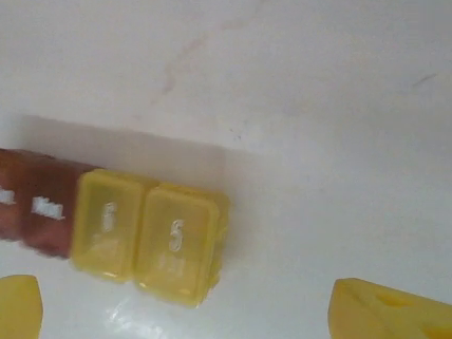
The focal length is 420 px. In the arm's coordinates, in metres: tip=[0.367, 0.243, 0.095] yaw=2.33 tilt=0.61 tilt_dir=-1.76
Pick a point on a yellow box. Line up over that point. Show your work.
Yellow box: pixel (185, 222)
Going straight down, the gripper lands at: (257, 237)
Gap right in the picture ~ -0.021 m
Gap up in the picture ~ 0.009 m
Picture right, in the arm's axes = (cos(yaw), sin(yaw)) = (cos(2.33), sin(2.33)) = (-0.688, 0.725)
Picture up, in the arm's axes = (-sin(yaw), cos(yaw)) = (-0.725, -0.688)
Move = gap right * picture right + gap up * picture up = -0.021 * (-0.688, 0.725) + 0.009 * (-0.725, -0.688) = (0.008, -0.021) m
Target = tip + move = (0.367, 0.243) + (0.008, -0.021) = (0.375, 0.222) m
Distance to move = sqrt(0.008**2 + (-0.021)**2) = 0.022 m
Lined up before the move (within 0.02 m)? 0.022 >= 0.02, so no
